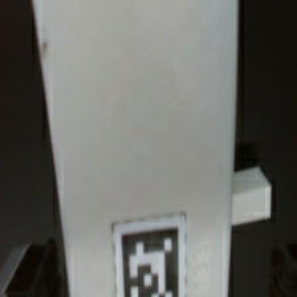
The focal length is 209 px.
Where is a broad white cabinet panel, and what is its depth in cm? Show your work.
Location: (139, 119)
Endpoints: (53, 148), (233, 148)
Size in the image = 233 - 53 = 180 px
True size ≈ 5.8 cm
Distance from the camera = focal length × true size / size in the image = 209 × 5.8 / 180 = 6.7 cm
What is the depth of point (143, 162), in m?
0.067
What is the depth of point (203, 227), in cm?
7.2
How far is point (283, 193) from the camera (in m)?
0.254
